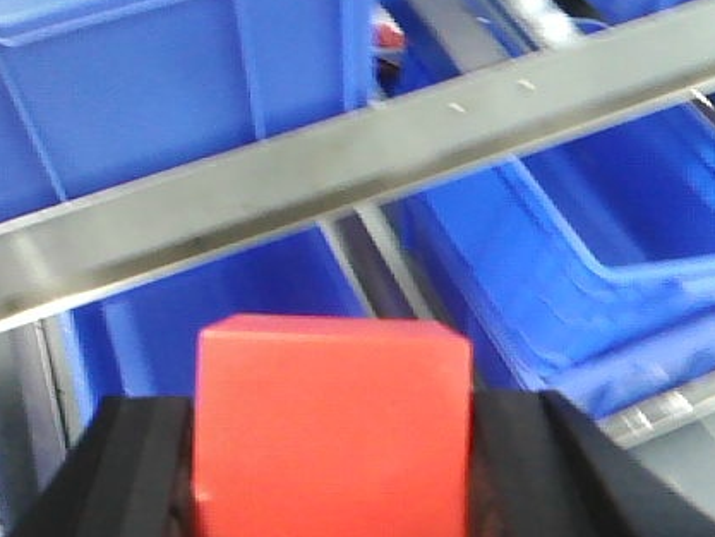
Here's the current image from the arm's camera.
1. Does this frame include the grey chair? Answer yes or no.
no
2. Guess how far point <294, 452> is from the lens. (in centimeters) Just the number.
10.6
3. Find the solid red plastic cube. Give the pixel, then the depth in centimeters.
<330, 438>, 10.6 cm
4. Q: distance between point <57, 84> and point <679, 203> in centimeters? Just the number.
88.0
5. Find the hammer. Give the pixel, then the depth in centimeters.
not in view
